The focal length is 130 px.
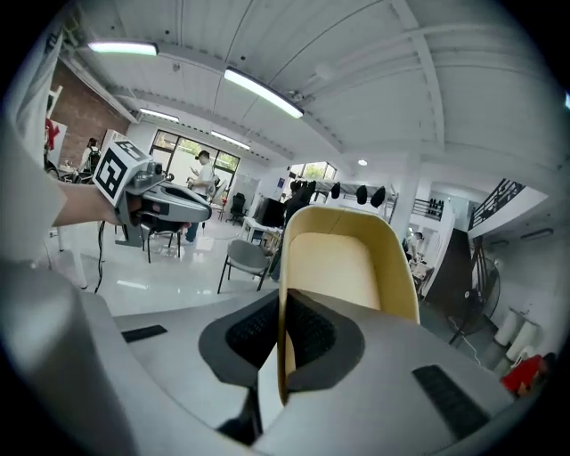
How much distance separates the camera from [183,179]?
14.556 ft

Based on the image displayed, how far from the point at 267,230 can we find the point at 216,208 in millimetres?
3720

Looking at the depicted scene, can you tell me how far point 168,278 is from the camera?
127.5 cm

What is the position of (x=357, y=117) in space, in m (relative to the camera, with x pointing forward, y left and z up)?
(1.641, -1.124, 1.674)

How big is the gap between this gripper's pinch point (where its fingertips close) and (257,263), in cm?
127.9

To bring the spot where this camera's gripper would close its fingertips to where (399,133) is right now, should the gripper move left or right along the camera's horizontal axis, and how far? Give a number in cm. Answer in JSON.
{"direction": "right", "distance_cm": 178.6}

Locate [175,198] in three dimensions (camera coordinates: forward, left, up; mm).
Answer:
(168, 165, 39)

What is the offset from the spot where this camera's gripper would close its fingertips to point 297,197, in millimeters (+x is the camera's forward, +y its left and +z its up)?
(1904, -189, 455)

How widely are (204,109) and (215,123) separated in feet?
1.582

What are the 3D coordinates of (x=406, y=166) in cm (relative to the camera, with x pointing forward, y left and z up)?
(157.7, -186.4, 89.2)

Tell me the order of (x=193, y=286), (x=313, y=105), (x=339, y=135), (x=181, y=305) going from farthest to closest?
(x=339, y=135) > (x=313, y=105) > (x=193, y=286) > (x=181, y=305)

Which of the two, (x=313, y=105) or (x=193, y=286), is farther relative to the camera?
(x=313, y=105)

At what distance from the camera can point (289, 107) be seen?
1551mm

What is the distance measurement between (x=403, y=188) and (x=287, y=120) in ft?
8.278

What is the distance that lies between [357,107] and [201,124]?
14.978 ft

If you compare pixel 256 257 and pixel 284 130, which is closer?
pixel 256 257

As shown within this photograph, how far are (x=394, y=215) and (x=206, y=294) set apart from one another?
2.737 metres

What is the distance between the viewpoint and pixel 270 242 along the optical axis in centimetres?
306.5

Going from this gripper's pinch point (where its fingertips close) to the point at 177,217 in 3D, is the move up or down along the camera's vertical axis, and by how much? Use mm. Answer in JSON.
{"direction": "up", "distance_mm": 62}

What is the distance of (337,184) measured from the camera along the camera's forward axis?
195.9 cm

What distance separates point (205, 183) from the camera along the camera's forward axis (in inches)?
82.49

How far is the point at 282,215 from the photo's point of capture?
8.138 ft

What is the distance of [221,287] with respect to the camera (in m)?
1.550

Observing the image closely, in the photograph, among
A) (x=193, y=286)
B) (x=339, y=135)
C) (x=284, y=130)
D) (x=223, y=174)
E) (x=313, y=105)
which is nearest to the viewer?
(x=193, y=286)

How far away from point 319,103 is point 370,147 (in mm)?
1250

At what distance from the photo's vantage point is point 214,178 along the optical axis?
2.244 m

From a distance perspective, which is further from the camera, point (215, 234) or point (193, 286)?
point (215, 234)
